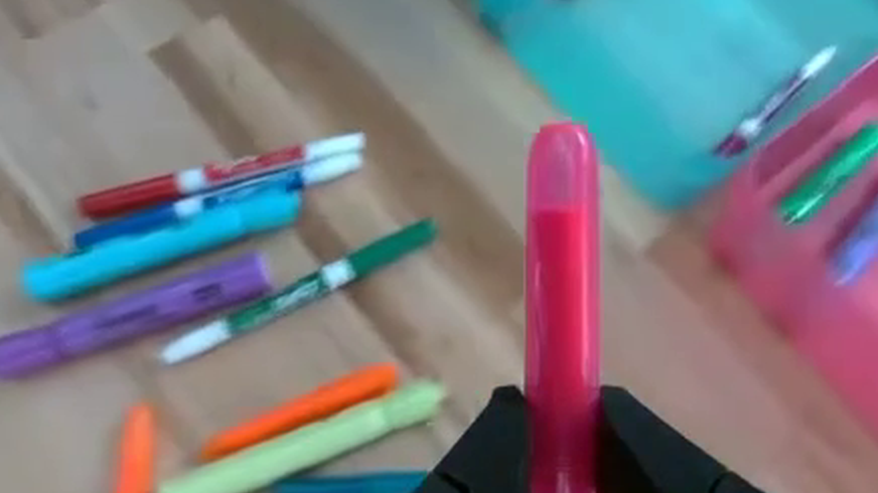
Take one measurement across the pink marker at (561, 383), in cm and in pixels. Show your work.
Physical span: about 1.1 cm
Endpoints: (526, 383), (599, 383)
Apparent span = 599 - 526 = 73 px
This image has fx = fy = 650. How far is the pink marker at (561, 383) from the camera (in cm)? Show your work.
Depth = focal length * physical span / apparent span = 650 * 1.1 / 73 = 9.8 cm
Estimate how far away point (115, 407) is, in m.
0.28
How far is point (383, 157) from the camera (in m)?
0.34
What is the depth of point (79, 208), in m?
0.30
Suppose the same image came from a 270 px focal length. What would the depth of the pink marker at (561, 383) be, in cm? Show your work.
Depth = focal length * physical span / apparent span = 270 * 1.1 / 73 = 4.1 cm
